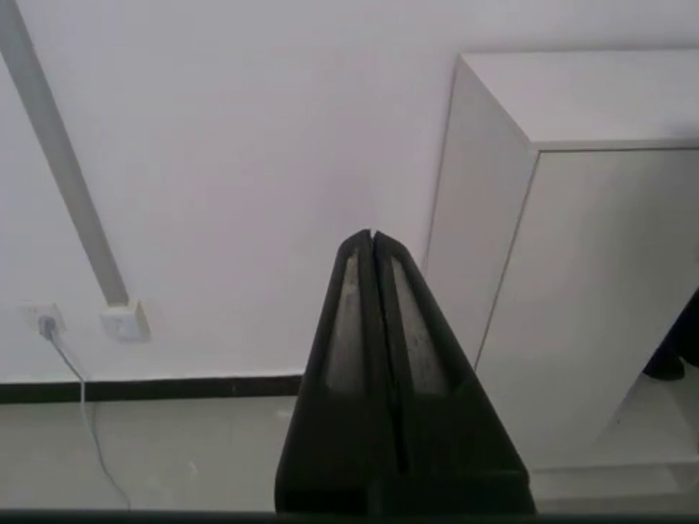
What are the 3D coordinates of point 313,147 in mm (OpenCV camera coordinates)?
(-56, -174, 729)

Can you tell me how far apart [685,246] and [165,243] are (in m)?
0.747

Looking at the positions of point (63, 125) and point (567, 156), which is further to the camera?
point (63, 125)

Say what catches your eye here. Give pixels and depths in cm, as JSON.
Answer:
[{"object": "white cabinet", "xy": [597, 291], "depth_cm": 56.0}, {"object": "wall", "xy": [233, 173], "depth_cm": 74.8}]

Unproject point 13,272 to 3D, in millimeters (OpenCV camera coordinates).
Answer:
(-611, 20, 843)

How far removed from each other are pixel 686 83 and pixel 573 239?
23.4cm

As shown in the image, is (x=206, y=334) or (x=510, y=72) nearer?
(x=510, y=72)

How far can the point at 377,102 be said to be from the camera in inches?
27.26

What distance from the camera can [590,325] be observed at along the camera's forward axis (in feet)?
1.978

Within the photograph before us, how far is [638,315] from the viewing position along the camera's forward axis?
1.971 feet

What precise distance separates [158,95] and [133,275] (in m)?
0.355

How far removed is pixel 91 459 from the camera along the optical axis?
1.005 meters

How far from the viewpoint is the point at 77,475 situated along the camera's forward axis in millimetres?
983

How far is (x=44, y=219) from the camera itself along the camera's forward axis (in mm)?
773

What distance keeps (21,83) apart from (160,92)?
0.586 ft

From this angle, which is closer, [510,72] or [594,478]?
[510,72]

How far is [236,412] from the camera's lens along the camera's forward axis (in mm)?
1087

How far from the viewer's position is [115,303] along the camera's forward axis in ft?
2.907
